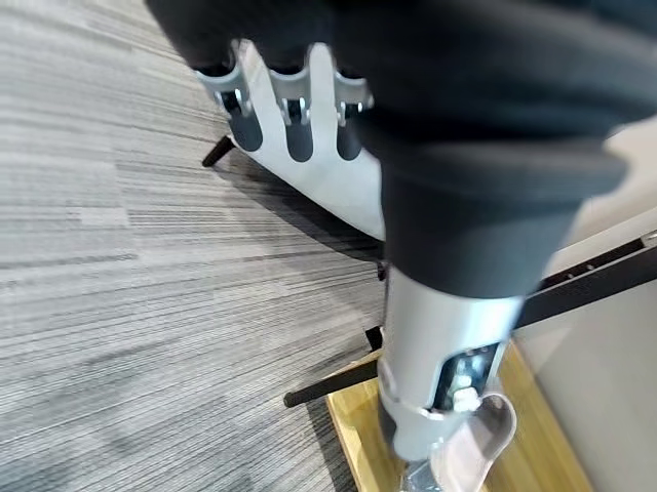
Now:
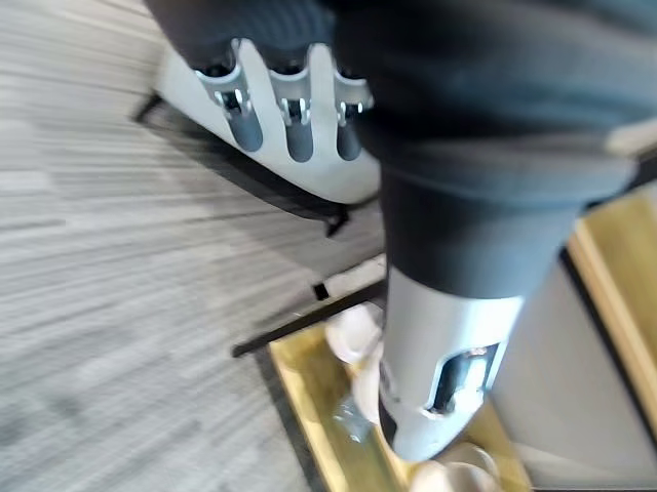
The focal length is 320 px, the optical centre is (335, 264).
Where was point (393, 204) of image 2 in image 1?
on the gripper
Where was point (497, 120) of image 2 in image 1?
on the gripper
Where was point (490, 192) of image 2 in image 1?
on the gripper
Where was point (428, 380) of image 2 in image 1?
on the gripper
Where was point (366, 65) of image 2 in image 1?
on the gripper
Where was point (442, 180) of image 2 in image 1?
on the gripper
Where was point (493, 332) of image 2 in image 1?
on the gripper
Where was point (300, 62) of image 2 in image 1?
on the gripper
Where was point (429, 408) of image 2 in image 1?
on the gripper
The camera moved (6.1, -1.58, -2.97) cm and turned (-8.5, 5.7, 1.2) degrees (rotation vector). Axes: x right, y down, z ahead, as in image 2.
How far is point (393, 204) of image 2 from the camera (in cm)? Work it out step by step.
In image 1: it moves with the camera, so can't triangulate
Depth ~ 7.7 cm
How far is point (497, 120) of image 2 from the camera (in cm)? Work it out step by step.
In image 1: it moves with the camera, so can't triangulate
Depth ~ 5.5 cm
